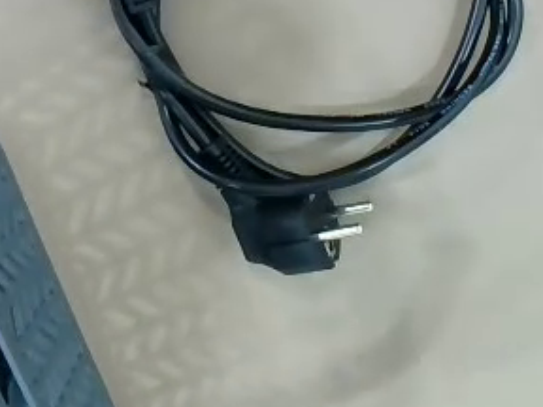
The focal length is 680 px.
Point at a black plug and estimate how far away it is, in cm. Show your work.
Location: (295, 234)
Endpoints: (294, 274), (297, 197)
Size in pixels = sqrt((297 - 294)^2 + (274 - 197)^2) = 77 px
Real size: about 3.2 cm
Depth = focal length * real size / size in pixels = 680 * 3.2 / 77 = 28.3 cm
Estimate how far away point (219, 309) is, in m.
0.30
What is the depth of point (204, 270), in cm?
29.7
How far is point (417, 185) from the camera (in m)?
0.29
